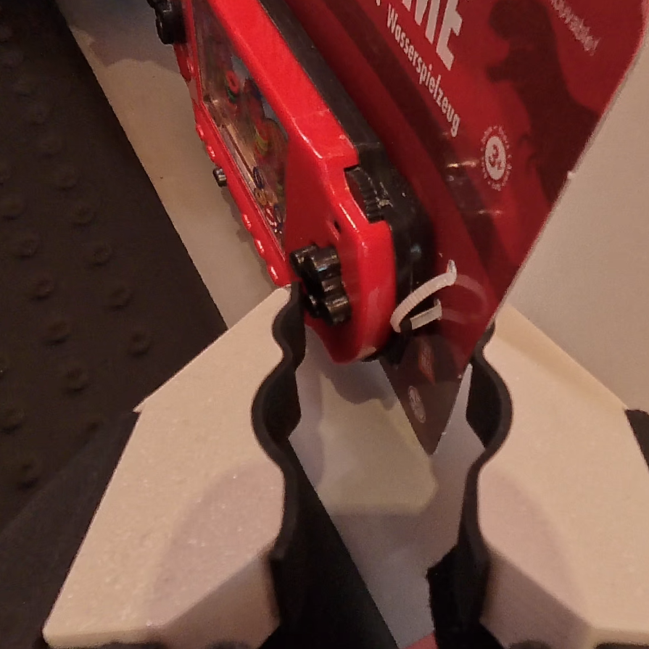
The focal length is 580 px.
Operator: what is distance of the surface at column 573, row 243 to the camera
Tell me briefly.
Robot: 7.8 inches from the camera.
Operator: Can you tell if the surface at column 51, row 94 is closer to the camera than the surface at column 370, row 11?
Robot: No.
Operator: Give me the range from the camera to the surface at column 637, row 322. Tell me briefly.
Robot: I'd say 7.1 inches.
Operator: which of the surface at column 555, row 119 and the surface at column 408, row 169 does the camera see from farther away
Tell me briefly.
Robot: The surface at column 408, row 169 is further.
